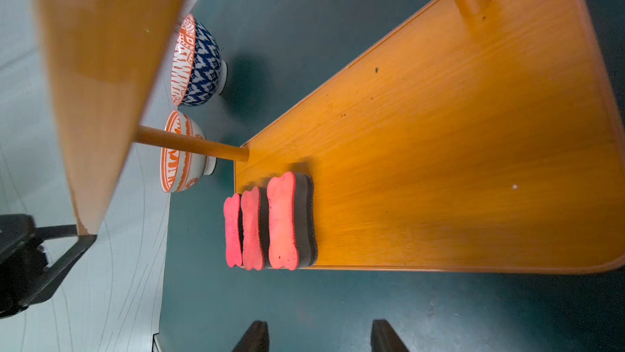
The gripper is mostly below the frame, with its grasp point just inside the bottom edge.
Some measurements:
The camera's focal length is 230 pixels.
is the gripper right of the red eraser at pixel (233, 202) yes
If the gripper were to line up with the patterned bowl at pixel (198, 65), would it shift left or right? left
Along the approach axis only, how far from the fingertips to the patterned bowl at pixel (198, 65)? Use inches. roughly 11.3 inches
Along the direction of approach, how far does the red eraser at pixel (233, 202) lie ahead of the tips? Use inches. roughly 6.2 inches
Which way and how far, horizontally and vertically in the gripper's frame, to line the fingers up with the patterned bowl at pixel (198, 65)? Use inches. left: 6.1 inches and up: 4.1 inches
